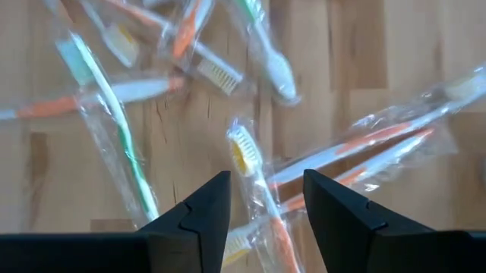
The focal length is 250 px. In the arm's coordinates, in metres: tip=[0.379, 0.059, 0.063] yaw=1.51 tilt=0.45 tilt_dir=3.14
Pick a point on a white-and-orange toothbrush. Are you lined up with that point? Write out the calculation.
White-and-orange toothbrush: at (245, 151)
Going straight down, the gripper lands at: (265, 171)
Gap right in the image ≈ -0.013 m
Gap up in the image ≈ 0.014 m
Image right, in the arm's axes = (cos(yaw), sin(yaw)) = (cos(1.51), sin(1.51)) = (0.061, 0.998)
Image up, in the arm's axes = (-sin(yaw), cos(yaw)) = (-0.998, 0.061)
Move = gap right × image right + gap up × image up = -0.013 × (0.061, 0.998) + 0.014 × (-0.998, 0.061) = (-0.015, -0.012) m
Target = tip + move = (0.379, 0.059) + (-0.015, -0.012) = (0.364, 0.047) m
Distance to move = √((-0.015)² + (-0.012)²) = 0.019 m
Lined up (within 0.02 m)? 0.019 < 0.02, so yes
